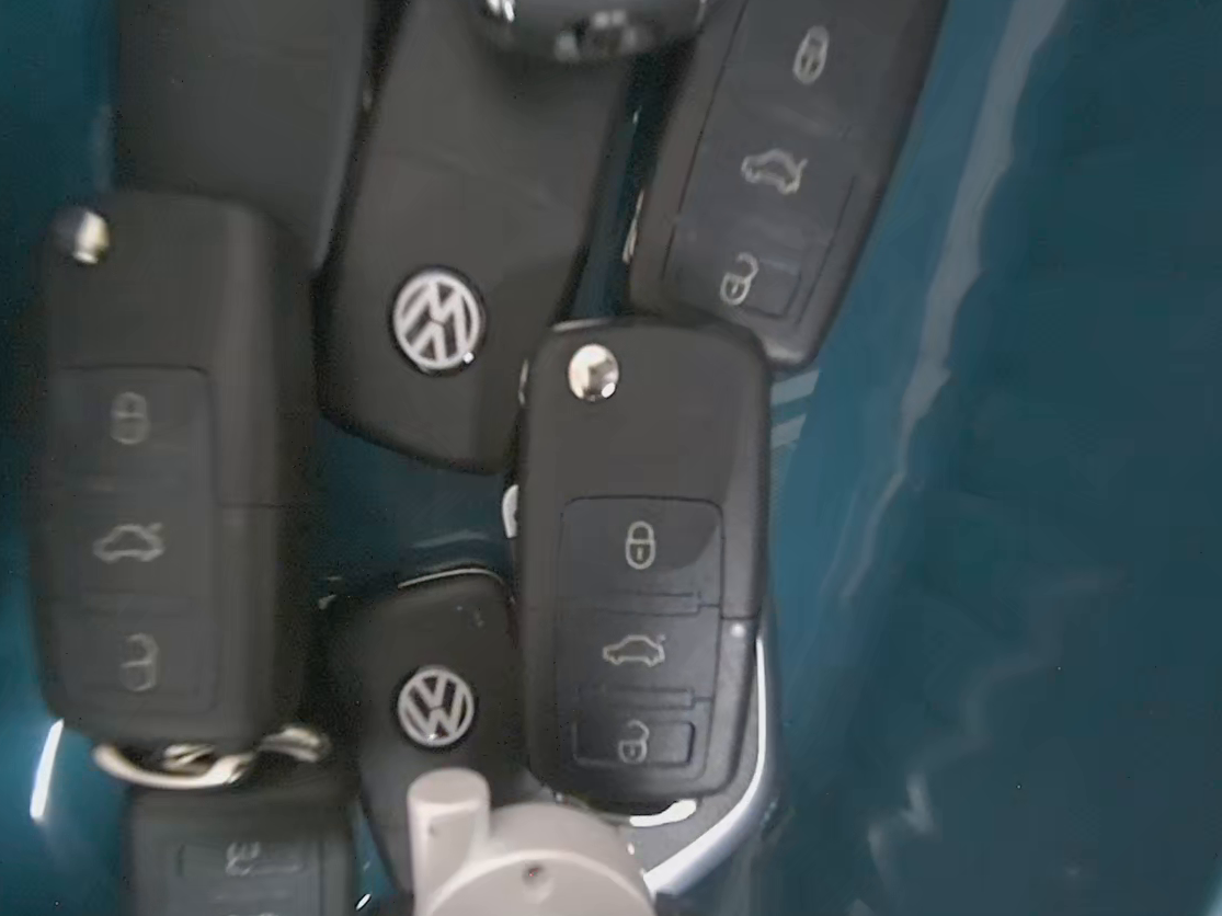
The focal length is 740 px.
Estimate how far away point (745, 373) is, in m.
0.092
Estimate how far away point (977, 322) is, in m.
0.115
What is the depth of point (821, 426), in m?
0.119
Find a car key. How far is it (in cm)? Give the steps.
Pixel: (803, 73)
Edges: (690, 56), (908, 126)
Apparent size = √((908 − 690)² + (126 − 56)²) = 229 px
Physical size ≈ 2.9 cm
Depth = focal length × physical size / apparent size = 740 × 2.9 / 229 = 9.4 cm
